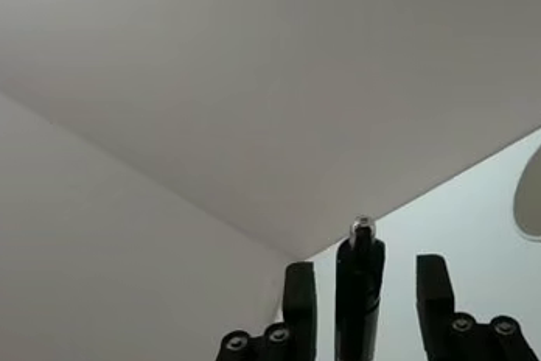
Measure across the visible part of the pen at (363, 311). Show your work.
True span ~ 1.1 cm
Edges: (336, 311), (378, 312)
Span in the image = sqrt((378 - 336)**2 + (312 - 311)**2) = 42 px
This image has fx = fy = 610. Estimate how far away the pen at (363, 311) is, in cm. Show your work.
Distance = focal length * true span / span in the image = 610 * 1.1 / 42 = 16.0 cm
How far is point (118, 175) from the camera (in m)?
0.944
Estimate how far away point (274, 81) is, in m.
0.719
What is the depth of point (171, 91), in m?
0.794
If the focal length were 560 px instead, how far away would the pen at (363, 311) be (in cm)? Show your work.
Distance = focal length * true span / span in the image = 560 * 1.1 / 42 = 14.7 cm
